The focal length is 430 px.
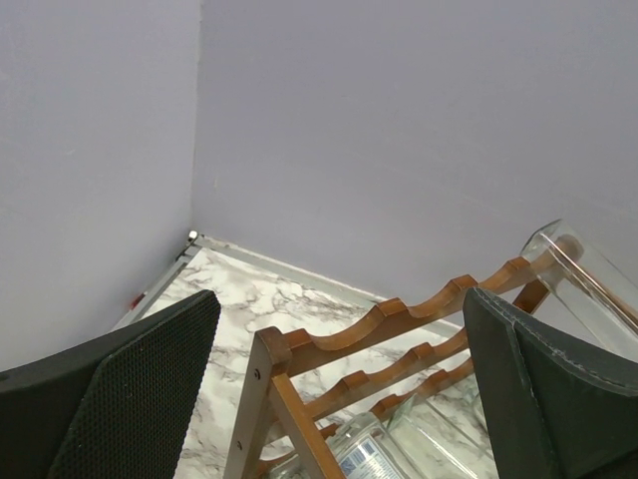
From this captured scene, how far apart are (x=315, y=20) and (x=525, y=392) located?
54.0cm

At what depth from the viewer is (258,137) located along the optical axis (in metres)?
0.65

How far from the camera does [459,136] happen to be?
559 millimetres

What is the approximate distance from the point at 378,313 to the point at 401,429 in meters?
0.28

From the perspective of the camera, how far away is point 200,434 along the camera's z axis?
0.50 metres

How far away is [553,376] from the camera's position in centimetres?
8.1

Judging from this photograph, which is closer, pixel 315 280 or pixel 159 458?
pixel 159 458

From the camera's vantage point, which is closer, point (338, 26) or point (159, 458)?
point (159, 458)

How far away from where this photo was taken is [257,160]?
674 millimetres

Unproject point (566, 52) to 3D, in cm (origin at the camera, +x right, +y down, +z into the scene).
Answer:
(28.4, -21.5, 46.7)

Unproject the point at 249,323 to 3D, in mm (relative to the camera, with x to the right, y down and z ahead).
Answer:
(-100, 124, 643)

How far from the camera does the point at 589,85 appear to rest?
477 millimetres

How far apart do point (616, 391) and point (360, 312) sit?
2.152 feet

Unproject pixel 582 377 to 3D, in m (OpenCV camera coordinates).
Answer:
(0.047, 0.025, 0.072)

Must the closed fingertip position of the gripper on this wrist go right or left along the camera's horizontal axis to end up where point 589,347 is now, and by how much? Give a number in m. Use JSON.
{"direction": "right", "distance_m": 0.051}

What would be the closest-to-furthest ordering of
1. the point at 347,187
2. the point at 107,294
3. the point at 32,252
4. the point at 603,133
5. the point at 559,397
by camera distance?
the point at 559,397, the point at 32,252, the point at 603,133, the point at 107,294, the point at 347,187

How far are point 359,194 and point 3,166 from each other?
424 mm

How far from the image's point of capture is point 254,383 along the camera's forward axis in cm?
32.1

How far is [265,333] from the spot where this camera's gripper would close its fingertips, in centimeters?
16.3

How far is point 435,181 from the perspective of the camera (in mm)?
604

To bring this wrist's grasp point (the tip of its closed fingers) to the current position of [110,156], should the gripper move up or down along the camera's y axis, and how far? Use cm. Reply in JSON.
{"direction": "up", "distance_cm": 11.2}

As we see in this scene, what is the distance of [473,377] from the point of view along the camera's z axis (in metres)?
0.62

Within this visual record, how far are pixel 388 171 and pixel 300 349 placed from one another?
0.37 meters

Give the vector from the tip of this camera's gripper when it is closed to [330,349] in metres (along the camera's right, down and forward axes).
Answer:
(0.002, 0.065, 0.185)

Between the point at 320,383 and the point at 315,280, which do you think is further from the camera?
the point at 315,280

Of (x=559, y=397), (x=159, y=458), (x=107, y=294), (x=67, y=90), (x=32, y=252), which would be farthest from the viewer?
(x=107, y=294)

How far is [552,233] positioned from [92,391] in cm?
49.9
